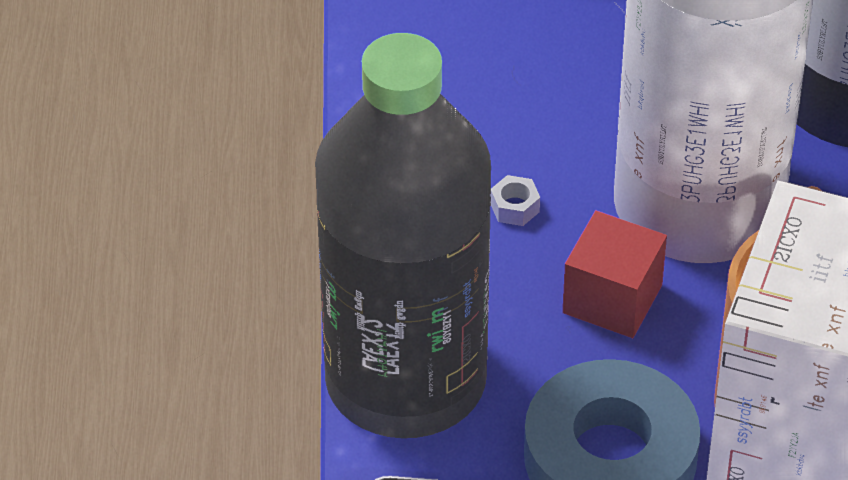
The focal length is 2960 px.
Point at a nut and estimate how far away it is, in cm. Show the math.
Position in the image: (515, 191)
Edges: (515, 177), (515, 224)
Span in pixels = 224 − 177 = 47 px
Real span ≈ 2.2 cm
Depth = focal length × real span / span in pixels = 2960 × 2.2 / 47 = 138.6 cm
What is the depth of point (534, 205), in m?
1.301
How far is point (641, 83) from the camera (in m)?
1.228
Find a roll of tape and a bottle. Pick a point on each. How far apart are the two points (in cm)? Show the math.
Roll of tape: at (617, 404), depth ≈ 122.2 cm
Bottle: at (404, 248), depth ≈ 113.6 cm
Difference across the image ≈ 10.9 cm
Depth difference = 122.2 − 113.6 = 8.6 cm
Distance = √(difference across the image² + depth difference²) = √(10.9² + 8.6²) = 13.9 cm
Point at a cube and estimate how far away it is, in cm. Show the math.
Position in the image: (614, 274)
Edges: (595, 324), (632, 223)
Span in pixels = √((632 − 595)² + (324 − 223)²) = 108 px
Real span ≈ 4.6 cm
Depth = focal length × real span / span in pixels = 2960 × 4.6 / 108 = 126.1 cm
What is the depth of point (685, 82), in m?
1.207
